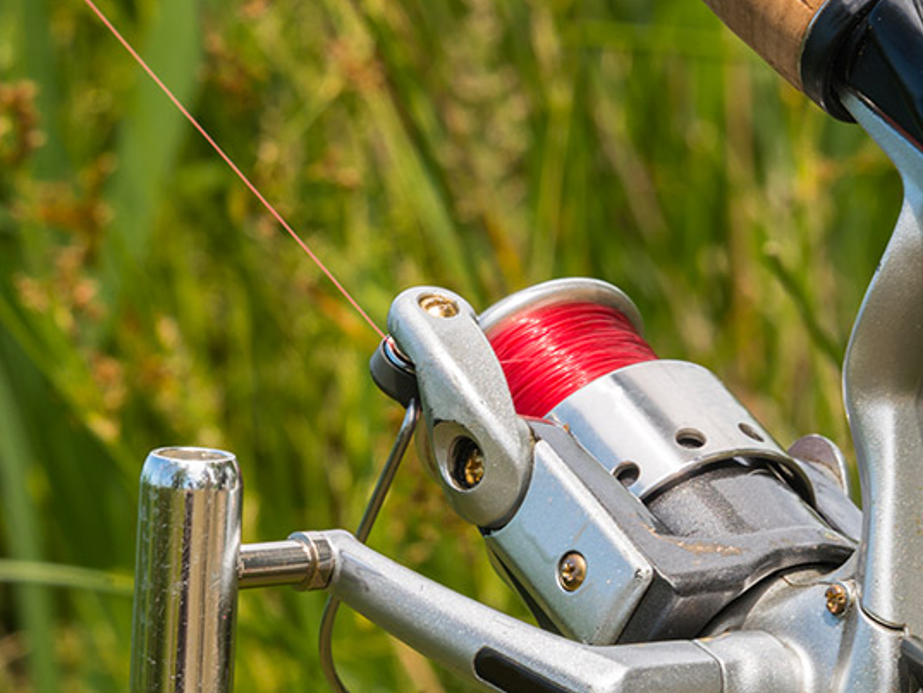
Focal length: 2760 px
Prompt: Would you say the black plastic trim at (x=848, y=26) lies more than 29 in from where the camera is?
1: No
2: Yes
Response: 1

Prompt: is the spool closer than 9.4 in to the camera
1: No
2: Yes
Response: 1

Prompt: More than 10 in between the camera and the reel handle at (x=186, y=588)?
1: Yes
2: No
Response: 1

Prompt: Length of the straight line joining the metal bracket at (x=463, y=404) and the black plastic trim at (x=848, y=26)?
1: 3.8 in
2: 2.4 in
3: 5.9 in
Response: 1

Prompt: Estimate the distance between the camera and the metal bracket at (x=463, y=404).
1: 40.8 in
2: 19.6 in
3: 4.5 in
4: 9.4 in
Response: 2

